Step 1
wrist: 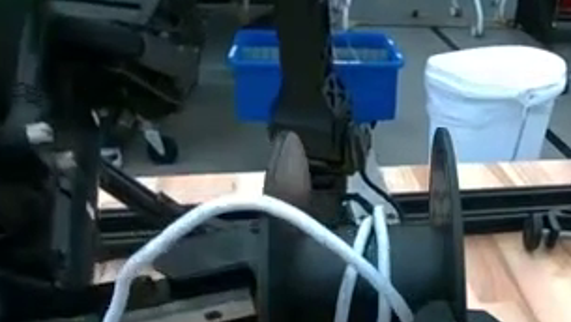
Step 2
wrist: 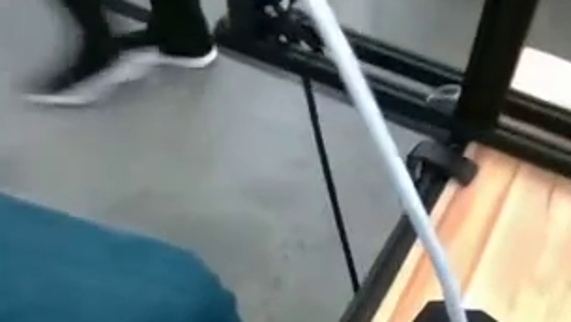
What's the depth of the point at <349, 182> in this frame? About 153cm.
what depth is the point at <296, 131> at About 166cm.
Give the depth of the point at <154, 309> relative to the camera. About 53cm.
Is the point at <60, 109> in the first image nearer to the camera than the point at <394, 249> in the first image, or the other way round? The point at <394, 249> in the first image.
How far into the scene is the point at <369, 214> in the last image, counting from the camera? About 146cm.
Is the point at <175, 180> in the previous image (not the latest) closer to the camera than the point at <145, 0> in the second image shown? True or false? True.
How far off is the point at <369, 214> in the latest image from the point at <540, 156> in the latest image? About 94cm.
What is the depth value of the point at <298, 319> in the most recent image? About 126cm.
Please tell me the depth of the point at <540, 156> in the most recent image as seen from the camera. About 52cm.
